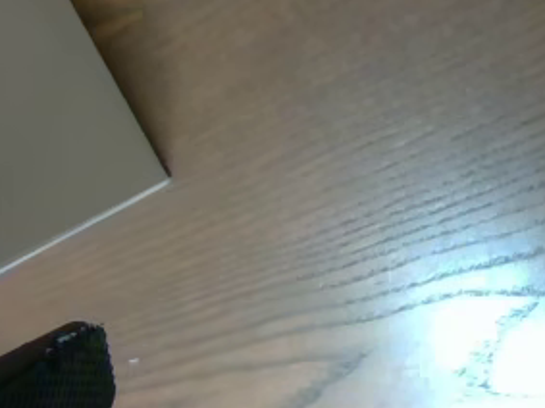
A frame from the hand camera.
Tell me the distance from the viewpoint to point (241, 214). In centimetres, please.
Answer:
29.8cm
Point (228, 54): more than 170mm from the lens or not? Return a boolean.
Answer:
True
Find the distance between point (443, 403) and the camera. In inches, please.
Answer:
11.3in
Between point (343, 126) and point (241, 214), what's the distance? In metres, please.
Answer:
0.067m
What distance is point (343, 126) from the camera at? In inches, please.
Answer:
10.4in
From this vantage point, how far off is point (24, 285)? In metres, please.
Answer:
0.364m
